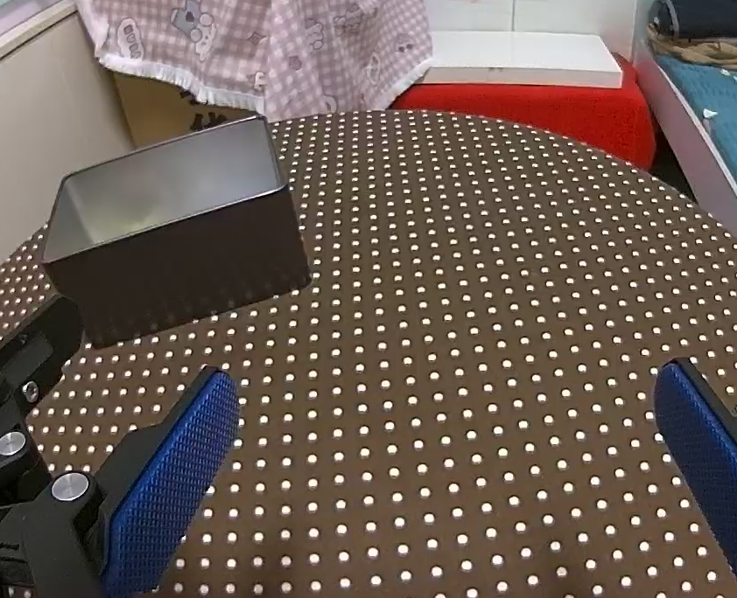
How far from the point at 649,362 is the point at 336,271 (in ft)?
0.596

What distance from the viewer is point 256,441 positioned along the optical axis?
244 millimetres

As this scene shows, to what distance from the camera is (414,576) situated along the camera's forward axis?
19.2 centimetres

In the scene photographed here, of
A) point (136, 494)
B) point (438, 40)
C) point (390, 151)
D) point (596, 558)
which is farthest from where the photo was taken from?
point (438, 40)

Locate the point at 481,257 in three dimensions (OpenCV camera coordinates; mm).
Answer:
(66, -24, 313)

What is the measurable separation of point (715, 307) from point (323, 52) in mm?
832

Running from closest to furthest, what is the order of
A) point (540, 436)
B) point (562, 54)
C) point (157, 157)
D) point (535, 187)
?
point (540, 436) < point (157, 157) < point (535, 187) < point (562, 54)

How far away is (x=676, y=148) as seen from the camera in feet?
3.637

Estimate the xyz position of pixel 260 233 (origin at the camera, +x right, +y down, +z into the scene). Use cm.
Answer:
(-5.7, -3.3, 27.8)

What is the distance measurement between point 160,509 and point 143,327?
0.233 meters

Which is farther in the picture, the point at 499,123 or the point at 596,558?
the point at 499,123

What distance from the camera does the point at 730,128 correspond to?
889mm

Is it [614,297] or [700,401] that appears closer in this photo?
[700,401]

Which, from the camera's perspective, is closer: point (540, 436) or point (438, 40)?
point (540, 436)

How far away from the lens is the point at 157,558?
0.078 meters

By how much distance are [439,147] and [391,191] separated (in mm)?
67

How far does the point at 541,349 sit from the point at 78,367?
0.848 ft

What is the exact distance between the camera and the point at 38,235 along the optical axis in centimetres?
38.5

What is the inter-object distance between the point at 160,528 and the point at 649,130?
144.7cm

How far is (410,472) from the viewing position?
0.737 ft

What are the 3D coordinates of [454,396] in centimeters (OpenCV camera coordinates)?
(3.9, 4.6, 24.9)

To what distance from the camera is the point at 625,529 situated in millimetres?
189

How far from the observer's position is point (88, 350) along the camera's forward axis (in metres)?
0.295
